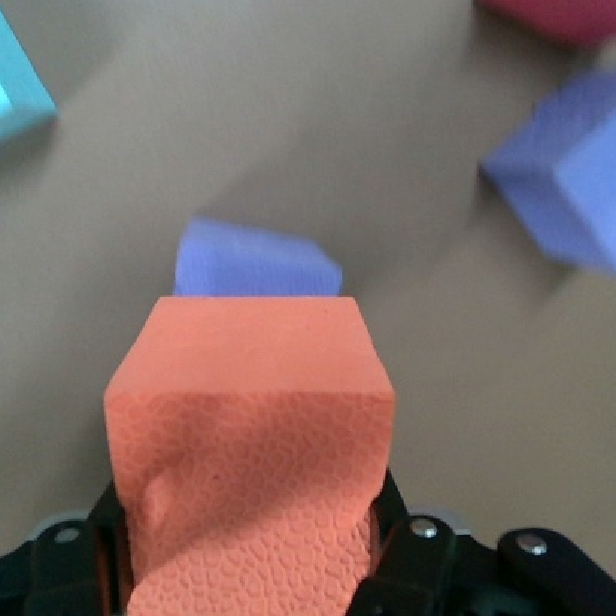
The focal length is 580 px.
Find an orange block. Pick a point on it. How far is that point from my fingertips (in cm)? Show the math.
Where the fingertips would meet: at (256, 470), depth ≈ 16.4 cm
Orange block: at (249, 406), depth ≈ 12.0 cm
Forward = object depth − fingertip depth = 12.0 − 16.4 = -4.4 cm
Right of the fingertips ≈ 0.2 cm
Down from the fingertips ≈ -2.9 cm
Distance = √(forward² + right² + down²) = √((-4.4)² + 0.2² + (-2.9)²) = 5.3 cm
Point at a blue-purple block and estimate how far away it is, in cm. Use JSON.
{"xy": [225, 258], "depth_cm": 20.1}
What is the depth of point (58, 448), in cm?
27.4
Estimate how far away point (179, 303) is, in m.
0.168
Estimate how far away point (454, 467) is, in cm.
30.5
